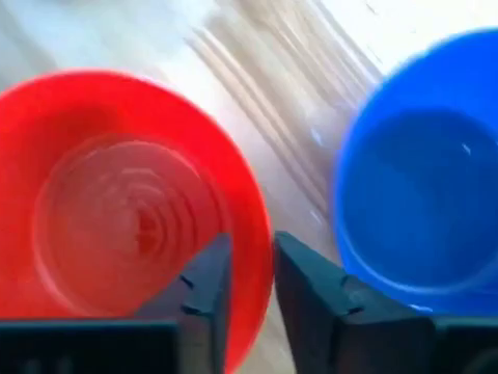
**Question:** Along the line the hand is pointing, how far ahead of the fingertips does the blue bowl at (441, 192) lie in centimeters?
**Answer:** About 4.9 centimetres, forward only.

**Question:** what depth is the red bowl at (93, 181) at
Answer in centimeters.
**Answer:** Its depth is about 14.8 centimetres.

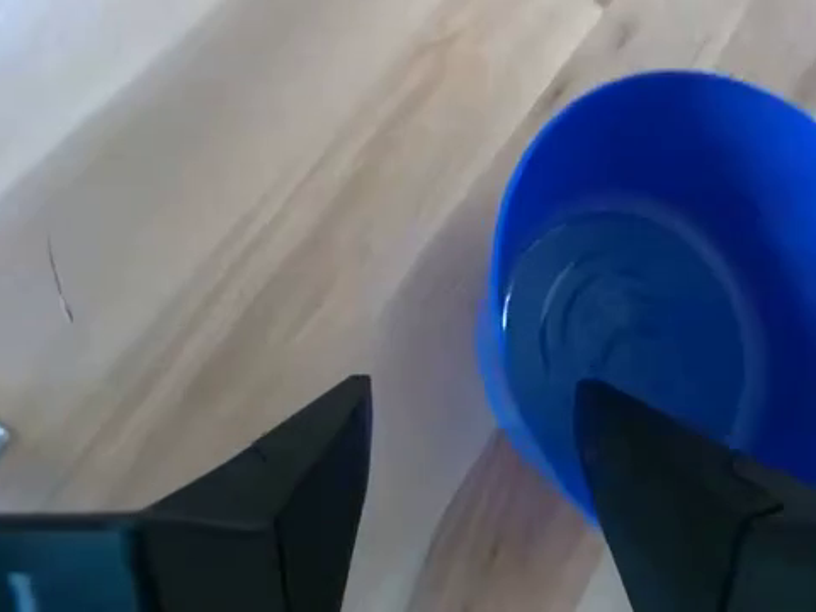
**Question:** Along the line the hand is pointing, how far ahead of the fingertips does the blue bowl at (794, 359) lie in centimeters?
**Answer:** About 4.9 centimetres, forward only.

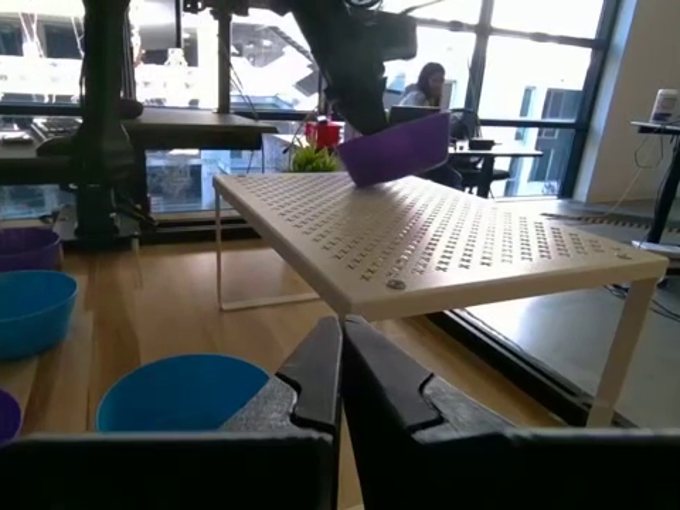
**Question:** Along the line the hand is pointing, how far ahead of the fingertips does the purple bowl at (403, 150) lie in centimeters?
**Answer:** About 36.3 centimetres, forward only.

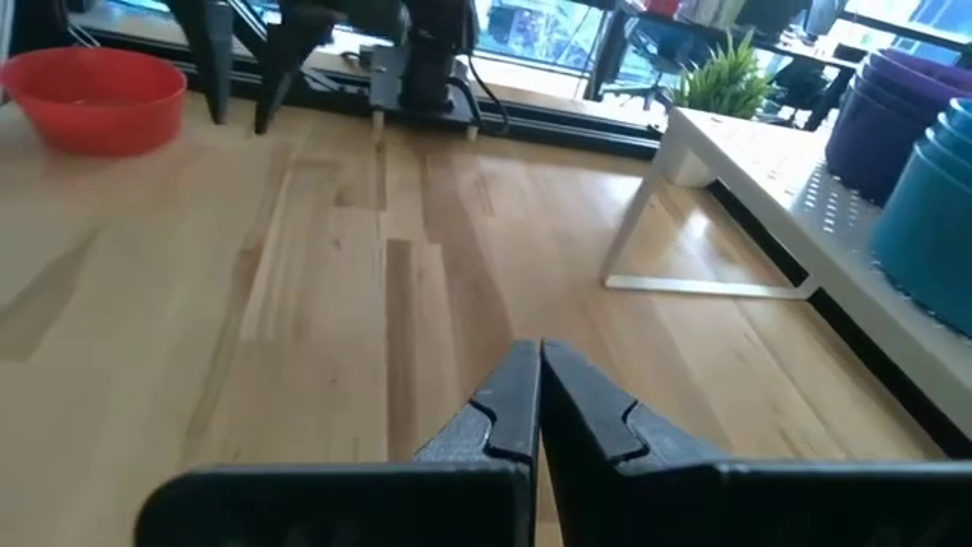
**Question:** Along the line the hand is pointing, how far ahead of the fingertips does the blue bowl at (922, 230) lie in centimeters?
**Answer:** About 9.2 centimetres, forward only.

